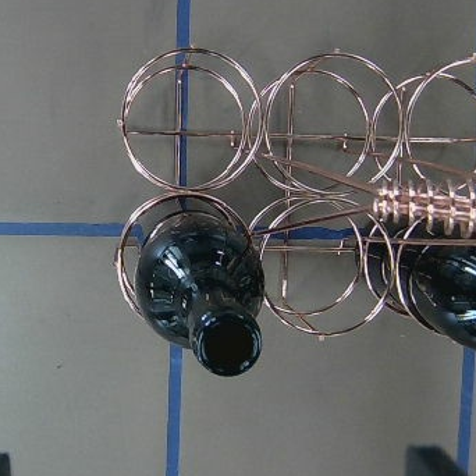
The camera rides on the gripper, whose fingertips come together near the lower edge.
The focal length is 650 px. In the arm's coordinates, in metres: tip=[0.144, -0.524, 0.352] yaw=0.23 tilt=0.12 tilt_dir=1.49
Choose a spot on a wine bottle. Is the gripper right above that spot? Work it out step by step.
Wine bottle: pixel (198, 277)
Going straight down, the gripper lands at: (167, 335)
Gap right in the image ≈ 0.016 m
Gap up in the image ≈ 0.032 m
Image right, in the arm's axes = (cos(yaw), sin(yaw)) = (cos(0.23), sin(0.23)) = (0.974, 0.228)
Image up, in the arm's axes = (-sin(yaw), cos(yaw)) = (-0.228, 0.974)
Move = gap right * image right + gap up * image up = 0.016 * (0.974, 0.228) + 0.032 * (-0.228, 0.974) = (0.008, 0.035) m
Goal = tip + move = (0.144, -0.524) + (0.008, 0.035) = (0.152, -0.489) m
Length of the move = sqrt(0.008^2 + 0.035^2) = 0.036 m
Lined up (within 0.02 m)? 0.036 >= 0.02, so no
